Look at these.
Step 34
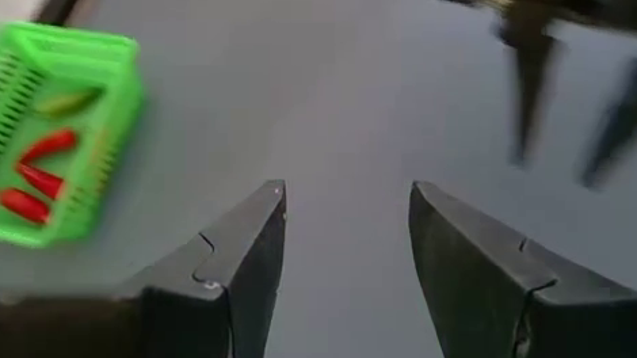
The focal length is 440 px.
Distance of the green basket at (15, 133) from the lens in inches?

roughly 13.9 inches

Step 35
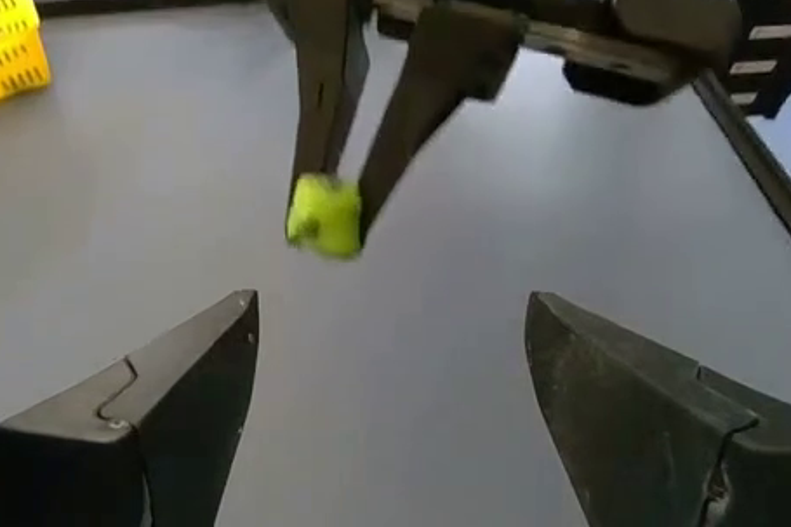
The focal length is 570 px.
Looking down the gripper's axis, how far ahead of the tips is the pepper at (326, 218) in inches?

roughly 2.3 inches

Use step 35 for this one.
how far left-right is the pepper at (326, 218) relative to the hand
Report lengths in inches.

0.6 inches left

